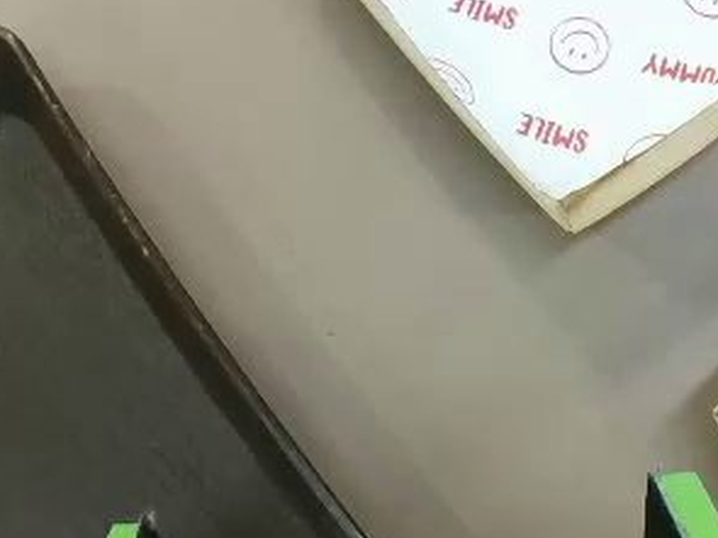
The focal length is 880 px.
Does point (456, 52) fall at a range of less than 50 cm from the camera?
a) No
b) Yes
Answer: b) Yes
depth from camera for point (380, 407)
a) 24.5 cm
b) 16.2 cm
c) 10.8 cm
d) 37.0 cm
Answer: a) 24.5 cm
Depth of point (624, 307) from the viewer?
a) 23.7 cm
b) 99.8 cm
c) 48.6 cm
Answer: a) 23.7 cm
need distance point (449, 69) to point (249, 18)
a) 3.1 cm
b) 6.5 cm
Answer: b) 6.5 cm
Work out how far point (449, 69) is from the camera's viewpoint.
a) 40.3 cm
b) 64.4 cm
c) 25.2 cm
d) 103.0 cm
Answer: c) 25.2 cm
